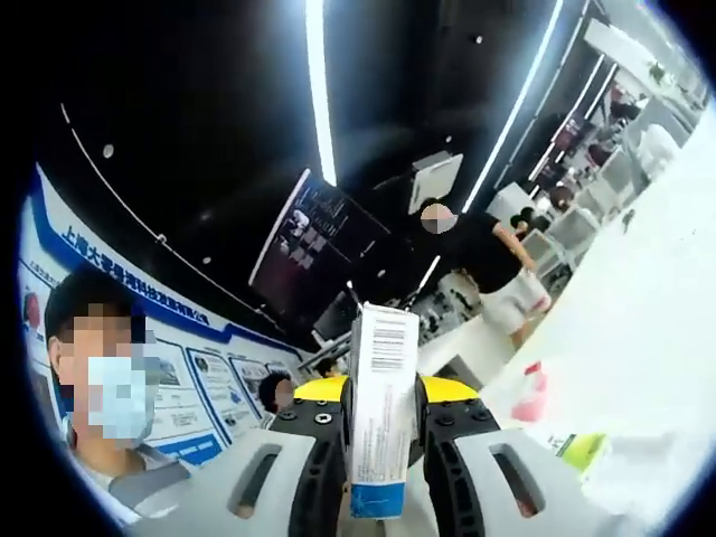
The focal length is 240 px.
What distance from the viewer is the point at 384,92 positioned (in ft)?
5.916

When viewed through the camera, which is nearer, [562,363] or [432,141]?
[562,363]

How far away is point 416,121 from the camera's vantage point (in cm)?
232.9

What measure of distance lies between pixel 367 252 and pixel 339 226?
124 mm

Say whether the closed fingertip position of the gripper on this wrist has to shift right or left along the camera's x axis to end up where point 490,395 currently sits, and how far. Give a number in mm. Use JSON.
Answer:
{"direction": "right", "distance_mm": 224}

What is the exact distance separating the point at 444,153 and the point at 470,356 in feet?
8.980

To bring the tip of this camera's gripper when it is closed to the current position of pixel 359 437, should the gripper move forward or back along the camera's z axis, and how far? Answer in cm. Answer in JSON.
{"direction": "back", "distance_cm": 3.7}

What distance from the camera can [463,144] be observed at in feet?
10.135

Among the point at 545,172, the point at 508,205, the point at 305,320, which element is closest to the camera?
the point at 305,320

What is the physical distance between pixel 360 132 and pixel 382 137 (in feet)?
0.961

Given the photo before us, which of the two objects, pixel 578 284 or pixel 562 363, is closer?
pixel 562 363

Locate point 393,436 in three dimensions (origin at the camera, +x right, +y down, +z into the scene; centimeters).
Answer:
(0.5, 7.9, 9.5)

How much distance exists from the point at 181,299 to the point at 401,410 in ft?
7.921

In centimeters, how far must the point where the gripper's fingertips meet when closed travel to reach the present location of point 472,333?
194.4

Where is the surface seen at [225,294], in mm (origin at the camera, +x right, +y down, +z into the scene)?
(-2050, 286, 2574)

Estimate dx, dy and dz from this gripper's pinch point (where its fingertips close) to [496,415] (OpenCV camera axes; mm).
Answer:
(193, 205, 212)

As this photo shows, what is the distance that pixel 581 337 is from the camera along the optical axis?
0.320 metres

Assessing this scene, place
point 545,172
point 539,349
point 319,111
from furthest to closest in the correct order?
point 545,172, point 319,111, point 539,349

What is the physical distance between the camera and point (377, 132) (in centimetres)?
221.3

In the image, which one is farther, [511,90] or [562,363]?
[511,90]

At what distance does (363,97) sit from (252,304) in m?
3.069

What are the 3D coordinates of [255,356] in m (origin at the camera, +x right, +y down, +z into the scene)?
(-1.639, 1.071, 2.588)

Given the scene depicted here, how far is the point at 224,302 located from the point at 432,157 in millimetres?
3392

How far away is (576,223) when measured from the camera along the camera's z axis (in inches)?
53.43

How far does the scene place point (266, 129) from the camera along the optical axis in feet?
4.840

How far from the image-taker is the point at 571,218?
138.1 cm

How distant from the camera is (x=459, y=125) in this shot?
8.858ft
